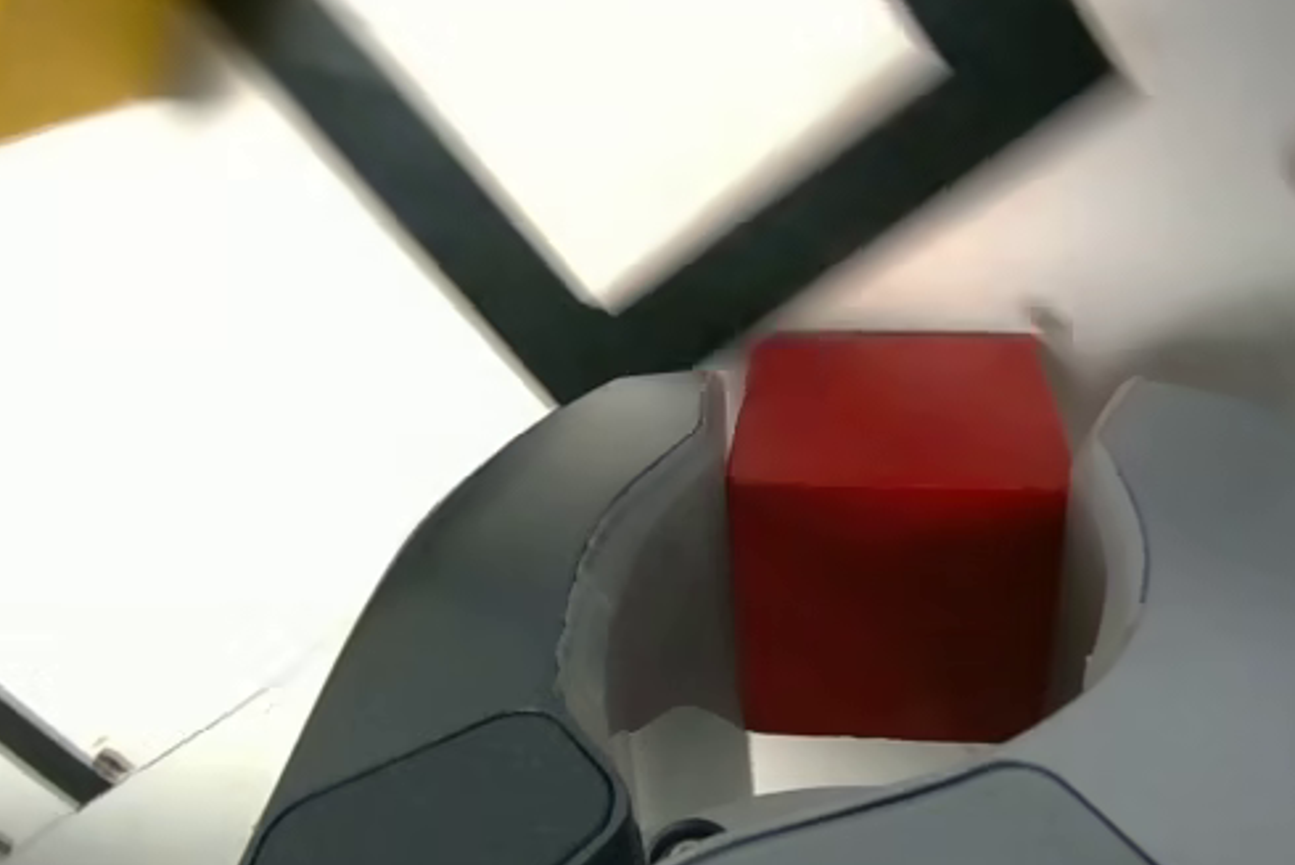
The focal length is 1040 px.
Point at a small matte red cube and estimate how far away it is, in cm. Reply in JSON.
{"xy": [897, 461], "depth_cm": 11.7}
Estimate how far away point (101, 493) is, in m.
0.203
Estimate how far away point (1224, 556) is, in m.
0.078
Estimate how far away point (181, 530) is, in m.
0.204
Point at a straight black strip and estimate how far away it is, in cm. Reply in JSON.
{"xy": [75, 773], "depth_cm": 25.4}
